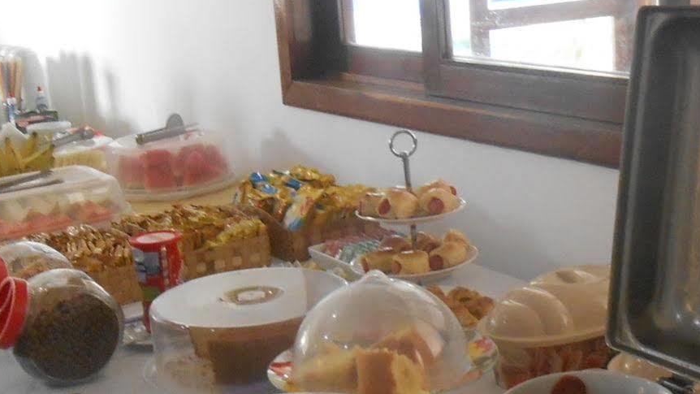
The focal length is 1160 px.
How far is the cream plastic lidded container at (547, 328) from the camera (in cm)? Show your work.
Edges: (481, 328), (608, 299)
Actual span: about 13.1 cm
Span in the image = sqrt((608 - 481)^2 + (328 - 299)^2) = 130 px
Depth = focal length * actual span / span in the image = 1160 * 13.1 / 130 = 116.9 cm
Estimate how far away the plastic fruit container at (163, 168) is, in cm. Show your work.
Edges: (110, 172), (228, 157)
Actual span: about 22.5 cm
Span in the image = sqrt((228 - 110)^2 + (172 - 157)^2) = 119 px
Depth = focal length * actual span / span in the image = 1160 * 22.5 / 119 = 219.3 cm
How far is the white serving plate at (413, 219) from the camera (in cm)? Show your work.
Edges: (357, 217), (466, 206)
Actual span: about 15.4 cm
Span in the image = sqrt((466 - 357)^2 + (217 - 206)^2) = 110 px
Depth = focal length * actual span / span in the image = 1160 * 15.4 / 110 = 162.4 cm
